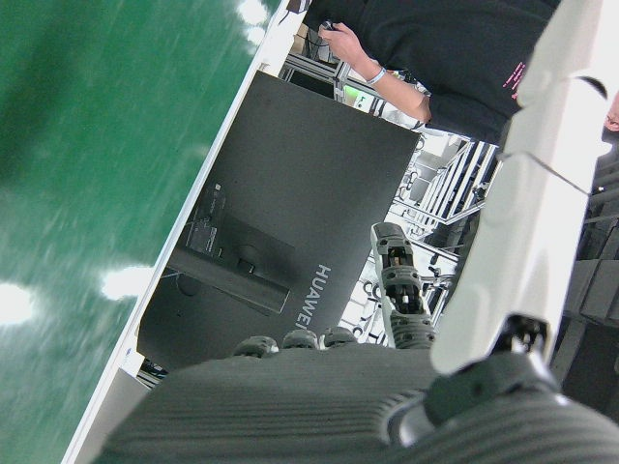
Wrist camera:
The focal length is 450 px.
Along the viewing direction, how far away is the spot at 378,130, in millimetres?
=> 578
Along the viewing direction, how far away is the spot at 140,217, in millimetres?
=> 231
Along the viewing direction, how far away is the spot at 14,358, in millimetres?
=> 177
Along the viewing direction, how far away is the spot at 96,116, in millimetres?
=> 156
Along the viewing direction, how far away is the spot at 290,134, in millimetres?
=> 607
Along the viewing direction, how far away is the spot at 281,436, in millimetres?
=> 71
